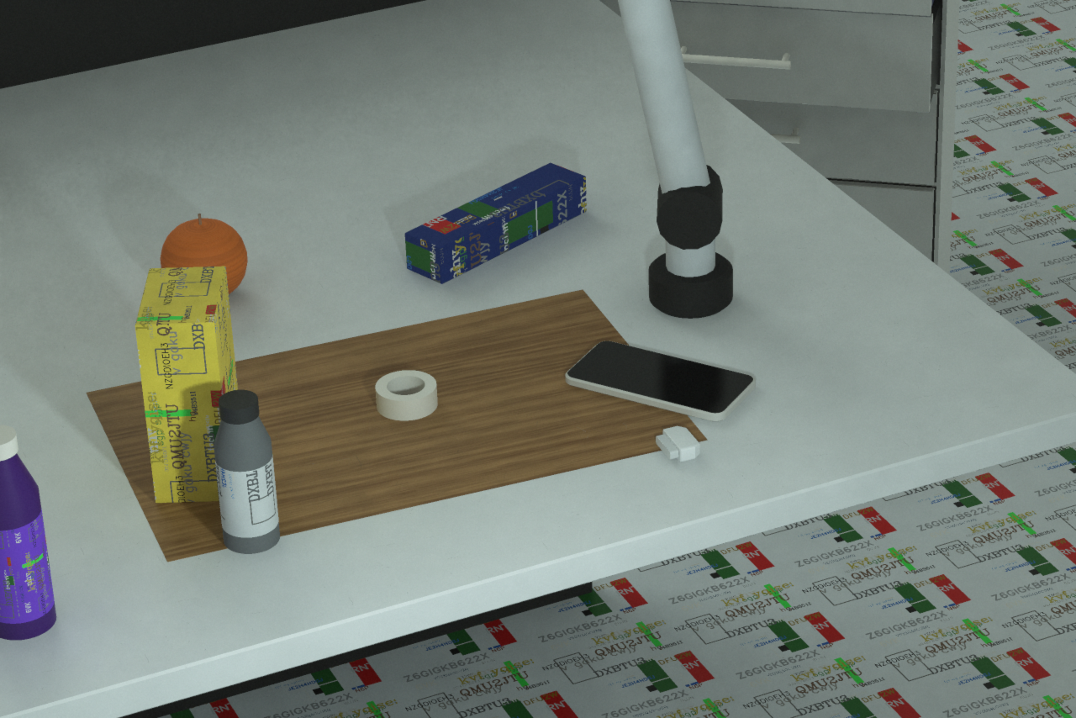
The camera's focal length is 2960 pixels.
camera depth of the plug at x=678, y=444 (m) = 2.38
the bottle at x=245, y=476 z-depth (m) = 2.25
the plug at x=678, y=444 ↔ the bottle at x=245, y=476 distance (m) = 0.36
